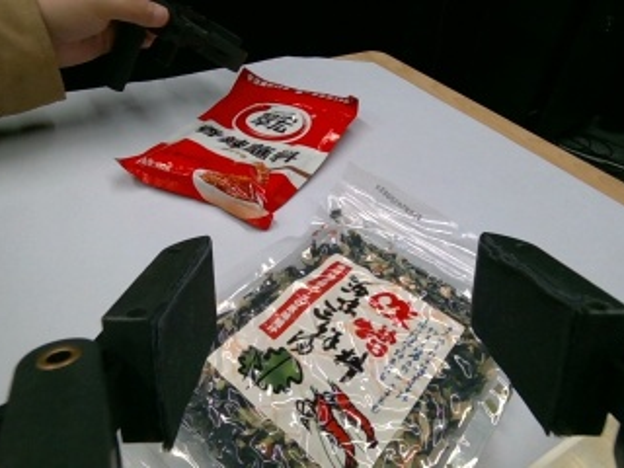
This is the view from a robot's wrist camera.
**Question:** Which of the surface at (402, 398) and the surface at (14, 186) is the camera farther from?
**Answer:** My answer is the surface at (14, 186).

**Question:** The surface at (334, 162) from the surface at (350, 338), distance?
**Answer:** They're about 21.1 cm apart.

**Question:** Please report the distance between the lens and the surface at (334, 162).
**Answer:** It's roughly 41.2 cm from the lens.

**Question:** In three-dimensional space, how far apart are the surface at (504, 233) and the surface at (88, 281)?
**Answer:** About 31.9 cm, straight-line.

**Question:** i need the depth for the surface at (273, 396)
**Answer:** Roughly 21.8 cm from the viewpoint.

**Question:** Camera distance of the surface at (504, 233)?
**Answer:** The surface at (504, 233) sits about 34.9 cm away.

